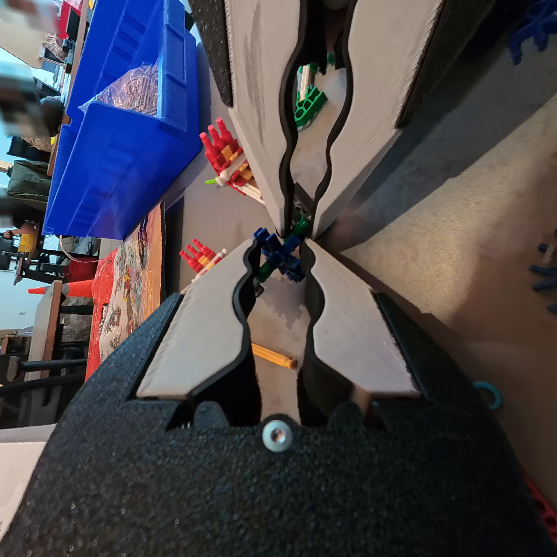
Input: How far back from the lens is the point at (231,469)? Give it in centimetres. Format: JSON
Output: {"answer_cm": 4.9}
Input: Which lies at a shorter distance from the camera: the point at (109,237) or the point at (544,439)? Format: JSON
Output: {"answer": "point at (544,439)"}
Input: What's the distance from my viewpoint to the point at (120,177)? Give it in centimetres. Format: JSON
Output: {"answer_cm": 30.5}
